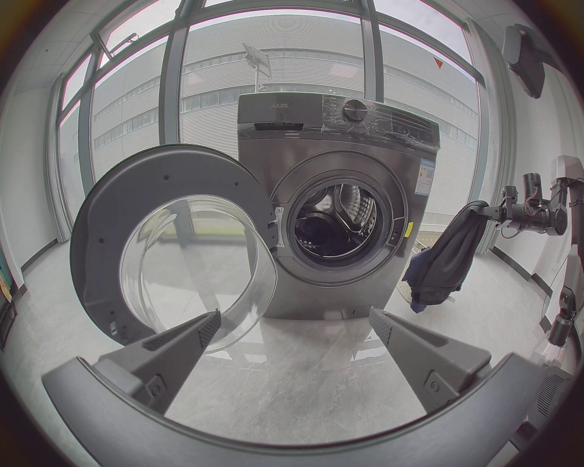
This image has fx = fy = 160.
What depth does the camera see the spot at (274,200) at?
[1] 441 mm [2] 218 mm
1
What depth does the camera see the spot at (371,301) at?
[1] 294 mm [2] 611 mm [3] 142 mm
2
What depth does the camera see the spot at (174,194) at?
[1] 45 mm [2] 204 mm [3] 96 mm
2
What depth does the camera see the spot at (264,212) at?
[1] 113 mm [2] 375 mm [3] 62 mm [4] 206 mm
2
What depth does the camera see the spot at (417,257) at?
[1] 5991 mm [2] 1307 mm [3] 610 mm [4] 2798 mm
3
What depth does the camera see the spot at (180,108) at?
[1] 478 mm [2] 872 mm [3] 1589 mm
2
